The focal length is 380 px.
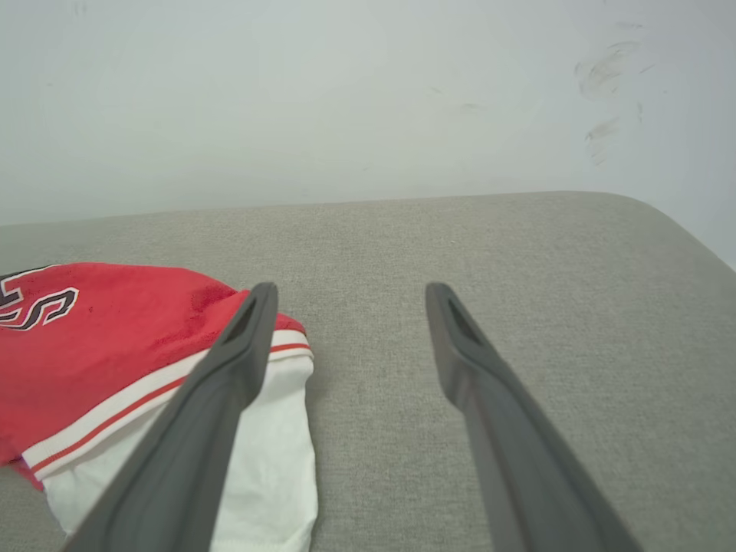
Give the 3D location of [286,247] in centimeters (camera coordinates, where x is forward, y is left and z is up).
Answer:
(38.6, 8.5, 3.1)

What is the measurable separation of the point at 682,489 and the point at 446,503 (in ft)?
0.418

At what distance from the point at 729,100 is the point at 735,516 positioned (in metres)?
0.632

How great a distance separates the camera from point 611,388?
0.248 metres

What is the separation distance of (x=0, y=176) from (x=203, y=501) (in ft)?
2.919

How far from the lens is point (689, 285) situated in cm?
32.7

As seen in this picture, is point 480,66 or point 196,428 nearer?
point 196,428

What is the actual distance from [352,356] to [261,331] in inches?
7.38

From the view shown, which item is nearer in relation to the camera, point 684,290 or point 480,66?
point 684,290

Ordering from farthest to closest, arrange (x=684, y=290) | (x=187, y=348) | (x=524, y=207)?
1. (x=524, y=207)
2. (x=684, y=290)
3. (x=187, y=348)

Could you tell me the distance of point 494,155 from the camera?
0.607 meters

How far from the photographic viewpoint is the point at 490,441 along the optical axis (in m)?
0.069

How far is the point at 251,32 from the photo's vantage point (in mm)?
500

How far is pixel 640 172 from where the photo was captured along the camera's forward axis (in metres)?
0.620

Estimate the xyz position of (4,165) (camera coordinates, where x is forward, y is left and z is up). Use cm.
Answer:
(61.5, 65.4, 20.0)

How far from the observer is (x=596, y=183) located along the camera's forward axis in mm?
633

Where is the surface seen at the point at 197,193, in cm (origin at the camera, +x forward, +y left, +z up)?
(64.7, 30.4, 14.8)

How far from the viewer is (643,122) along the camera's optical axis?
57.3 cm

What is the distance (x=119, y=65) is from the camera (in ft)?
1.711

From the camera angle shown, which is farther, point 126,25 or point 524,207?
point 126,25

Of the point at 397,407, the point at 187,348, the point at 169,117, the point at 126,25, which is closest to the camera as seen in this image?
the point at 187,348

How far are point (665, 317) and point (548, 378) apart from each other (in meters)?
0.123

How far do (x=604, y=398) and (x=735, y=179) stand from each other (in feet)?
2.112
